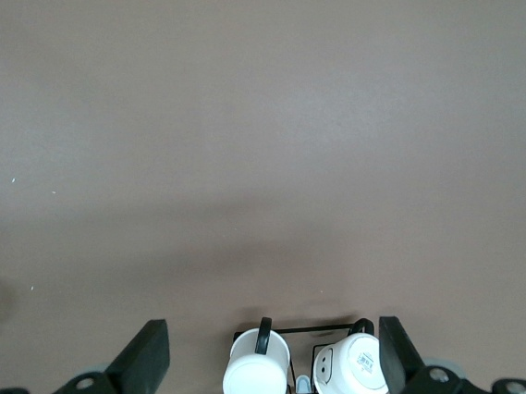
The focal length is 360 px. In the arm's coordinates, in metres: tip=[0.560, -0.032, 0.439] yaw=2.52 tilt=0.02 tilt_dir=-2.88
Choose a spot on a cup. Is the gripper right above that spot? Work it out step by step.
Cup: pixel (255, 376)
Where the gripper would land: (286, 202)
Error right in the picture ≈ -0.043 m
Error up in the picture ≈ -0.218 m
Picture right, in the arm's axes = (cos(yaw), sin(yaw)) = (cos(2.52), sin(2.52)) = (-0.813, 0.582)
Picture up, in the arm's axes = (-sin(yaw), cos(yaw)) = (-0.582, -0.813)
Move = error right × picture right + error up × picture up = -0.043 × (-0.813, 0.582) + (-0.218) × (-0.582, -0.813) = (0.162, 0.152) m
Target = tip + move = (0.560, -0.032) + (0.162, 0.152) = (0.722, 0.120) m
Distance to move = √(0.162² + 0.152²) = 0.222 m
Lined up (within 0.02 m)? 0.222 ≥ 0.02, so no
